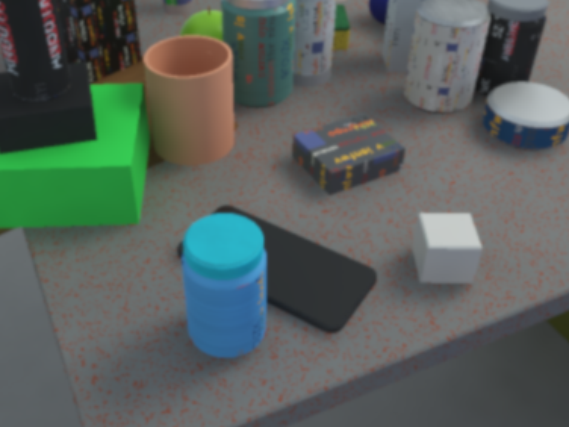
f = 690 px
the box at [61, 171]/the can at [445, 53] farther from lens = the can
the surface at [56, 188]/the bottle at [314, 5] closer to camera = the surface at [56, 188]
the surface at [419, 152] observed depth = 72.1 cm
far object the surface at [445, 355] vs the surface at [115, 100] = the surface at [115, 100]
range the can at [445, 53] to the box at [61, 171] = 40.9 cm
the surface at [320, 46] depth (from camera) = 78.3 cm
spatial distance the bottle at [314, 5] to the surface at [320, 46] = 5.2 cm
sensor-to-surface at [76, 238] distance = 60.9 cm
